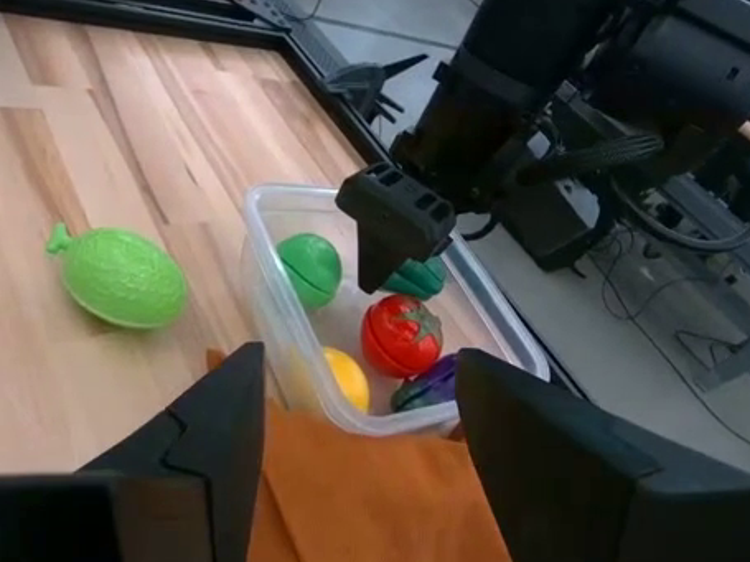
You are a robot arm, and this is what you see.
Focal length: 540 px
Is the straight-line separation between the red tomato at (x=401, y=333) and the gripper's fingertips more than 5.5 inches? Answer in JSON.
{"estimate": true}
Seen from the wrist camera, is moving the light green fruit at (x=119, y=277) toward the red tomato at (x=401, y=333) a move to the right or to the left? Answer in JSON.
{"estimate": "right"}
